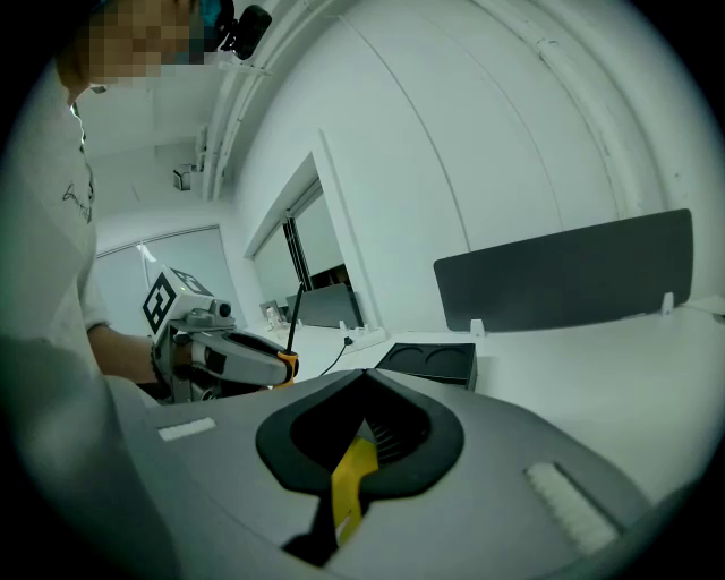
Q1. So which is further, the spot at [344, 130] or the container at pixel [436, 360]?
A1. spot at [344, 130]

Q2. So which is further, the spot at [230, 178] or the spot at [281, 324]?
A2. spot at [230, 178]

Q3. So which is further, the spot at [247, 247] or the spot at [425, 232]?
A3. spot at [247, 247]

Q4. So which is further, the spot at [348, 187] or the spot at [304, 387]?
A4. spot at [348, 187]

